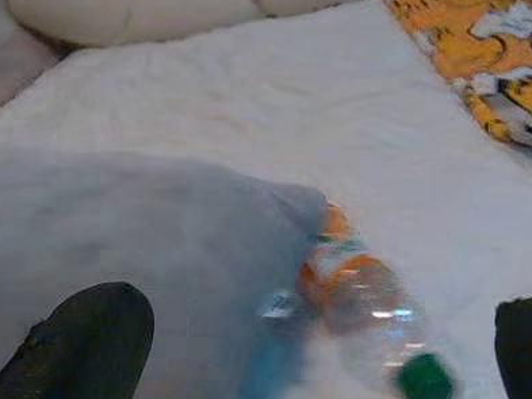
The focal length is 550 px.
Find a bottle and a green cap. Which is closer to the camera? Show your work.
Bottle: pixel (379, 325), depth ~ 35.8 cm
Green cap: pixel (425, 383), depth ~ 29.7 cm
Depths: 29.7 < 35.8
Closer to the camera: green cap
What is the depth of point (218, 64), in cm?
88.3
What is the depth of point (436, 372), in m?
0.30
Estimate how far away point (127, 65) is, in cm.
95.5
